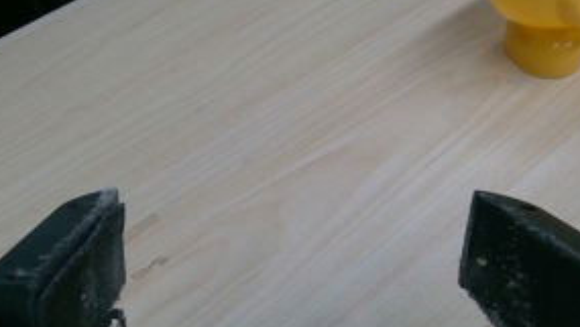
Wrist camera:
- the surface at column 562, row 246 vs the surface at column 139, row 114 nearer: the surface at column 562, row 246
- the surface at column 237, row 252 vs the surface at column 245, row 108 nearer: the surface at column 237, row 252
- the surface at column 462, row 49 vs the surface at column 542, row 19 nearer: the surface at column 542, row 19
